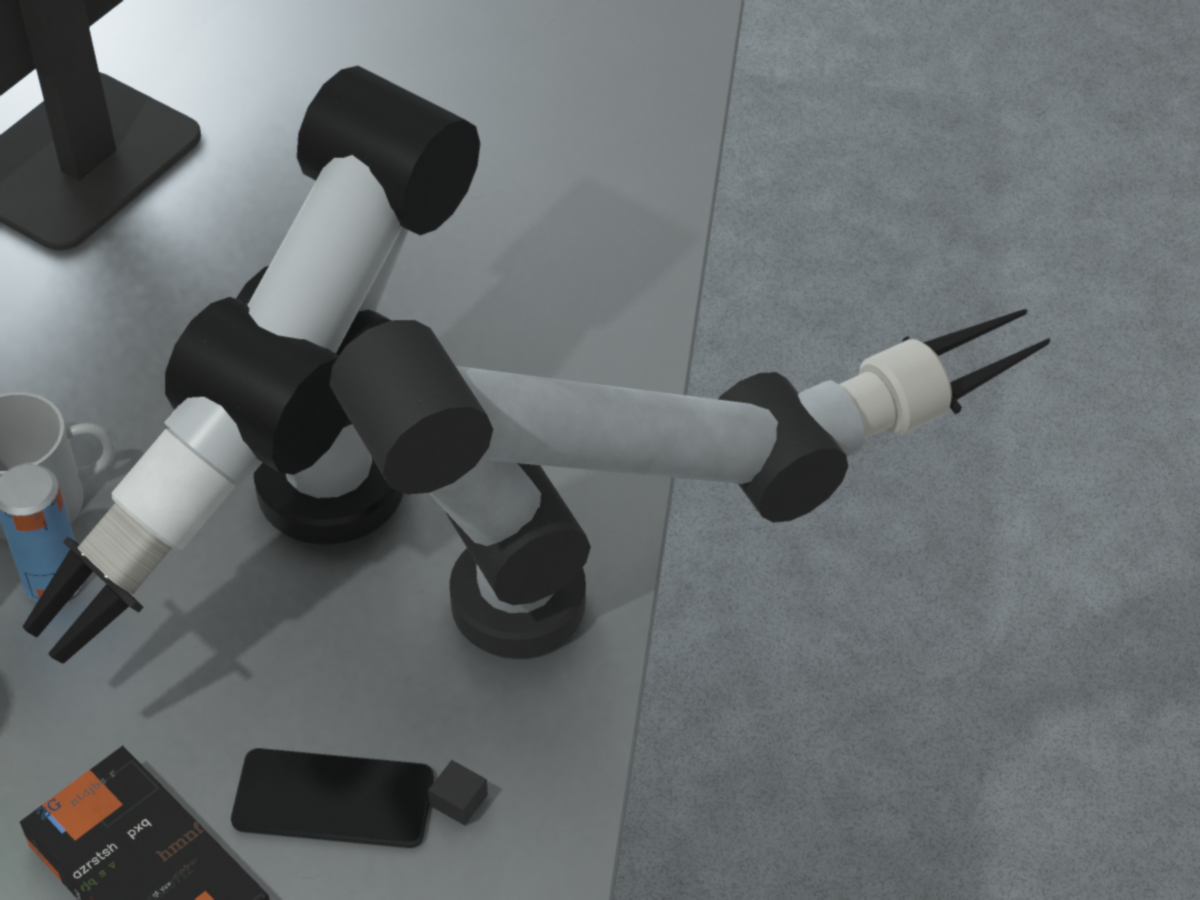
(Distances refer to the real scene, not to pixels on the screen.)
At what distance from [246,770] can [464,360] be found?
47.9 cm

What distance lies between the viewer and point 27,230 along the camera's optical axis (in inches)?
84.15

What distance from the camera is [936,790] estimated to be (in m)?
2.677

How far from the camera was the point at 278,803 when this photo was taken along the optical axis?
5.701 feet

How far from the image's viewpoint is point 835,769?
8.841ft

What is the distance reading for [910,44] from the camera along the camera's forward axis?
140.25 inches

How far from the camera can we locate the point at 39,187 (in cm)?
217.5

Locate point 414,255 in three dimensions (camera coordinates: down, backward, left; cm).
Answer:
(-19.2, -213.5, 18.3)

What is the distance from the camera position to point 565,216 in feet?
7.126

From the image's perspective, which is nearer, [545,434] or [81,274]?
[545,434]

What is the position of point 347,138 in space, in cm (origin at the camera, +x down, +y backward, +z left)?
(-24.7, -171.8, 20.0)

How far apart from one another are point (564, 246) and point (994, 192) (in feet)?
4.513

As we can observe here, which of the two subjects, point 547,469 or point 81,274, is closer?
point 547,469

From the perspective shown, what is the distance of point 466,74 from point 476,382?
774 millimetres

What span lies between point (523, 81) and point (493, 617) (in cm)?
71.4

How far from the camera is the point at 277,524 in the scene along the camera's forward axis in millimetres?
1909

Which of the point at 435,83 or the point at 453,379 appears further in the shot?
the point at 435,83
